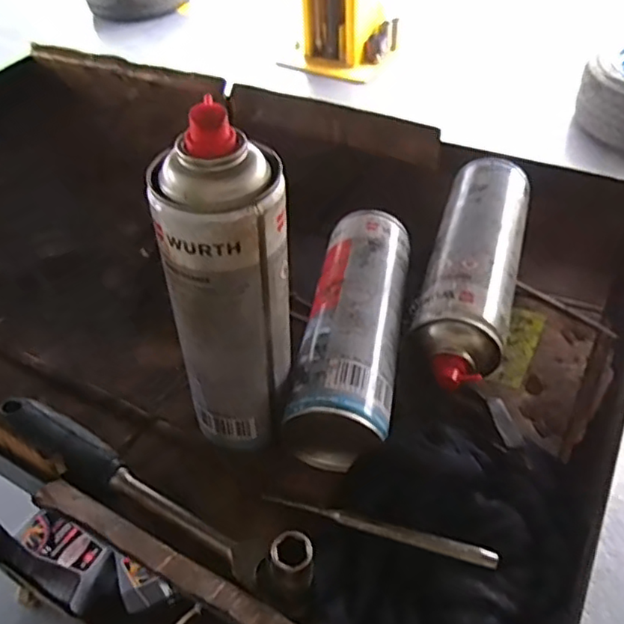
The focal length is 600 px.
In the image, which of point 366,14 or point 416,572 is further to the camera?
point 366,14

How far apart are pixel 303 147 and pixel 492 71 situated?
2146mm

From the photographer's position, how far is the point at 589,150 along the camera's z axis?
2.023 m

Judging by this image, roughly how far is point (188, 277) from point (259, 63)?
2.506 m

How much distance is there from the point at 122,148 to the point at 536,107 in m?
2.303

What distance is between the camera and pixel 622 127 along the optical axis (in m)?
1.930

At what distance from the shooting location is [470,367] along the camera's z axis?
39.0 cm

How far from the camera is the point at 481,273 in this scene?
41.4 centimetres

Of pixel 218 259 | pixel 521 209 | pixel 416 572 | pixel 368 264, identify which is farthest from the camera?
pixel 521 209

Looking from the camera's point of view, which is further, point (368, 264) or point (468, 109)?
point (468, 109)

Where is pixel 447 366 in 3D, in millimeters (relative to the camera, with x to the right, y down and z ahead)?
(88, 36, 393)

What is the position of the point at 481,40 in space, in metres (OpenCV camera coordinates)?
(0.675, -1.084, 2.386)

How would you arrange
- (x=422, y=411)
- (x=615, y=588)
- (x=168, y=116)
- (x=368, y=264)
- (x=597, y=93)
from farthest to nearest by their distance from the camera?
(x=597, y=93) > (x=615, y=588) > (x=168, y=116) > (x=368, y=264) > (x=422, y=411)

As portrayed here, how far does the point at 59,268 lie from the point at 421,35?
2.262m

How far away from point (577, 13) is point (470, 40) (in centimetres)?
38.8

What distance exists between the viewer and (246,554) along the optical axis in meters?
0.333

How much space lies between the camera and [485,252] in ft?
1.407

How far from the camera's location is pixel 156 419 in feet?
1.350

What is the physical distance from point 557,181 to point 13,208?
520mm

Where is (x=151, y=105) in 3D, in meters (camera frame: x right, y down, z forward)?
(-0.187, -0.241, 0.691)

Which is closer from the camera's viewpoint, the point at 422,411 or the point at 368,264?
the point at 422,411

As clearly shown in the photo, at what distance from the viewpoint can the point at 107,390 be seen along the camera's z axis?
43.0 cm

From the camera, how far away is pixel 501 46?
7.871 ft
